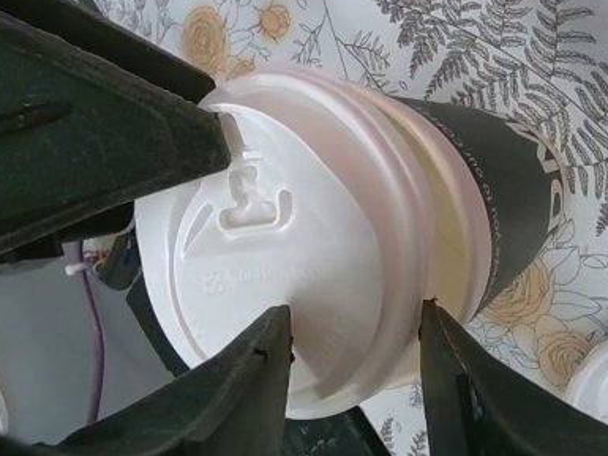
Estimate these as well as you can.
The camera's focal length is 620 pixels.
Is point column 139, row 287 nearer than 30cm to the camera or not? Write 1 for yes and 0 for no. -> 0
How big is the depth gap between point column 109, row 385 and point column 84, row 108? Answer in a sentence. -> The front-to-back separation from point column 84, row 108 back to point column 109, row 385 is 37.3cm.
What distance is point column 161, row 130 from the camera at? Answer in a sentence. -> From the viewpoint of this photo, point column 161, row 130 is 13.9cm away.
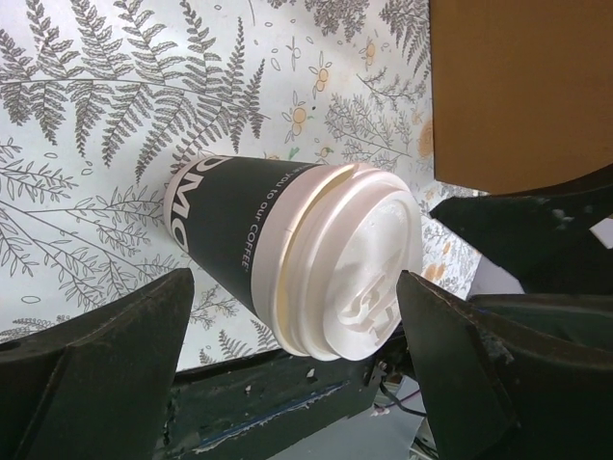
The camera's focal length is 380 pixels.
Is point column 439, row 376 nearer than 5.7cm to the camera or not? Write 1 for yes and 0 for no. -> 0
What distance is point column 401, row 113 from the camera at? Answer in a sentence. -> From the viewpoint of this photo, point column 401, row 113 is 37.6cm away.
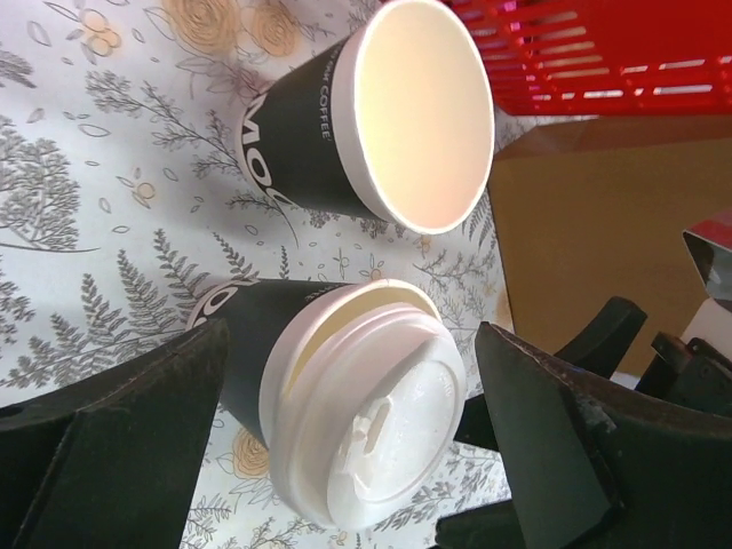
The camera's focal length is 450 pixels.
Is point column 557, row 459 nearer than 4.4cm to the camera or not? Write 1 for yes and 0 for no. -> 0
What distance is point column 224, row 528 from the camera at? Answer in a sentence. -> From the viewpoint of this photo, point column 224, row 528 is 25.9cm away.
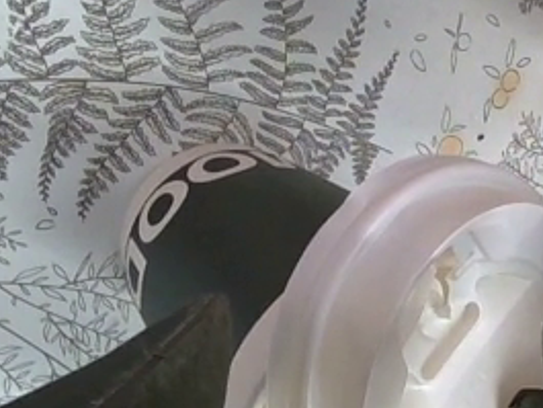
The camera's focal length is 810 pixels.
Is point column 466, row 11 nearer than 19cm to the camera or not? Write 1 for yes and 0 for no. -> 0
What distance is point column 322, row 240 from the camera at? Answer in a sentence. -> From the viewpoint of this photo, point column 322, row 240 is 15.4cm away.
